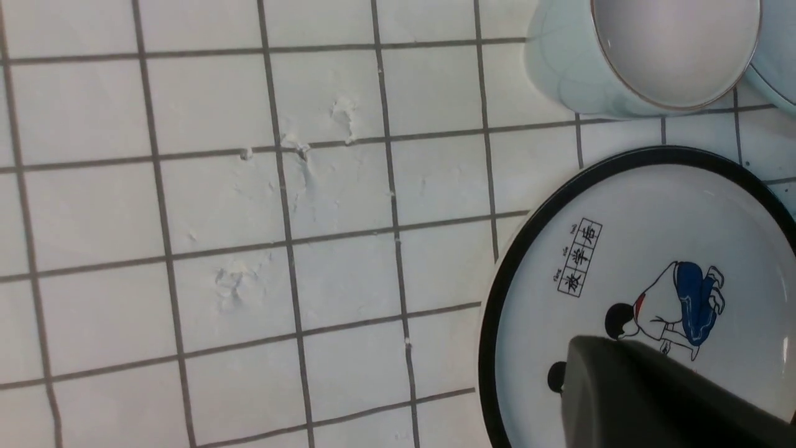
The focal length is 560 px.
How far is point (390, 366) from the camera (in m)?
0.252
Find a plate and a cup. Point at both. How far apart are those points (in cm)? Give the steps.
Plate: pixel (648, 260), depth: about 28.0 cm
Cup: pixel (589, 42), depth: about 18.9 cm
Offset in the image plane: about 9.8 cm
Depth offset = 28.0 - 18.9 = 9.1 cm
Distance = sqrt(offset in the image plane^2 + depth offset^2) = sqrt(9.8^2 + 9.1^2) = 13.4 cm
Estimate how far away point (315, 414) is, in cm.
24.4
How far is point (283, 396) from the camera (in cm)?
24.0
